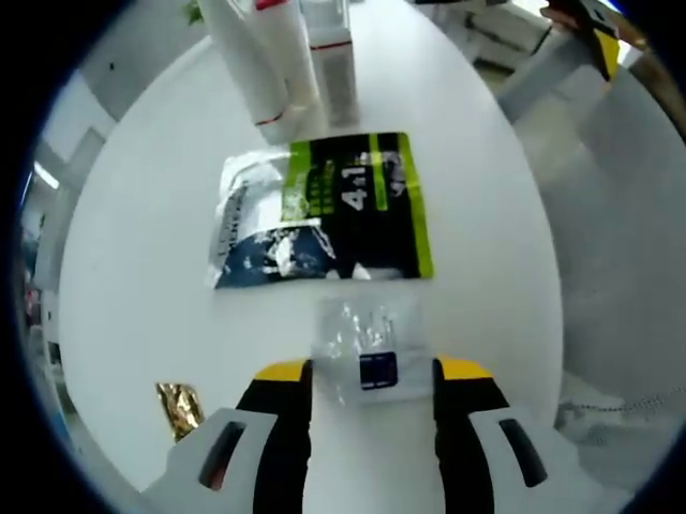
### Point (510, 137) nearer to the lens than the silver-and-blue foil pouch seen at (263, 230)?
no

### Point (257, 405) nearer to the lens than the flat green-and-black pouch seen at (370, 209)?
yes

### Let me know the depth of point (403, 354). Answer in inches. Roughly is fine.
5 inches

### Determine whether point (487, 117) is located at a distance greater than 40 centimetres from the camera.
no

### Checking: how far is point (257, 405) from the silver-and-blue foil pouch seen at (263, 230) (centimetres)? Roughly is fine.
11 centimetres

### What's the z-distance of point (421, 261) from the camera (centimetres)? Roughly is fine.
14 centimetres

